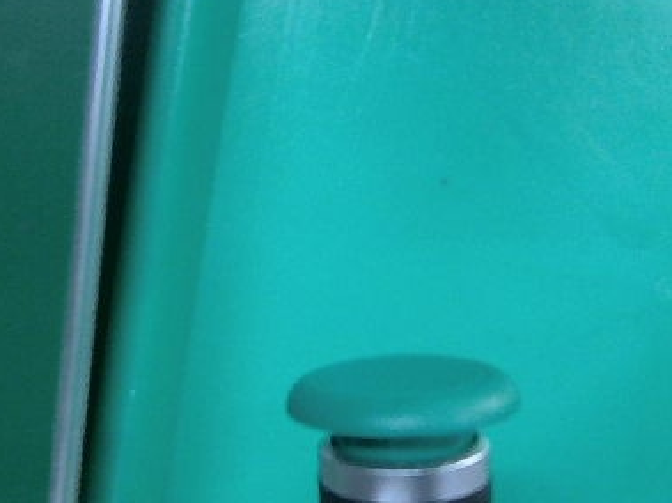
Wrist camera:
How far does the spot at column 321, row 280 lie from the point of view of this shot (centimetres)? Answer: approximately 25 cm
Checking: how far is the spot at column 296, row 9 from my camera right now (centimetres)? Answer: approximately 25 cm
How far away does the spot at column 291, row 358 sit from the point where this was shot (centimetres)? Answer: approximately 25 cm
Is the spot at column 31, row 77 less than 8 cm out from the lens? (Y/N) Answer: N
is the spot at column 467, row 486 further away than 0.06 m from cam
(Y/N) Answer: Y
